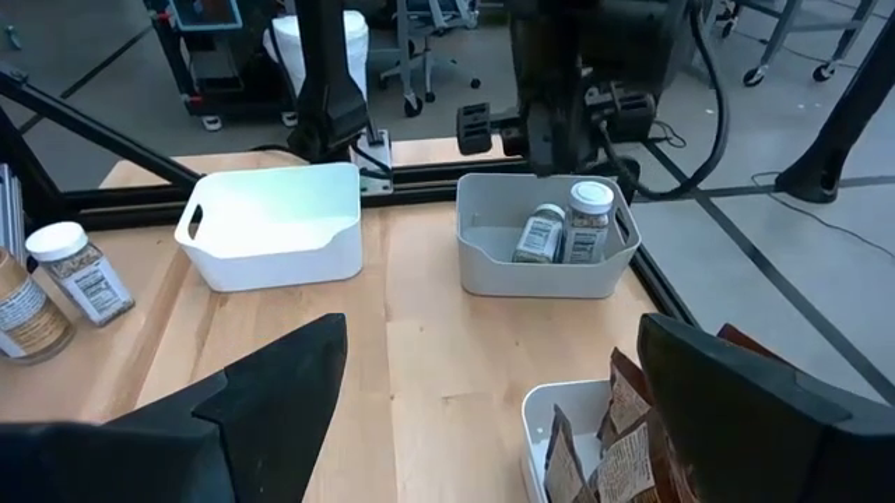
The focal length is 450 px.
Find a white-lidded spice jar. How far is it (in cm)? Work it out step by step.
Location: (76, 264)
Opposite edges: (45, 227), (115, 316)
Apparent span = √((115 - 45)² + (316 - 227)²) = 113 px
Real span ≈ 10.9 cm
Distance = focal length × real span / apparent span = 450 × 10.9 / 113 = 43.4 cm
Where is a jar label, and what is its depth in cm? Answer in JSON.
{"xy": [32, 319], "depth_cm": 42.3}
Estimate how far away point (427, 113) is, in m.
2.775
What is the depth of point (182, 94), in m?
2.577
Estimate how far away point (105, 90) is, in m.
2.972
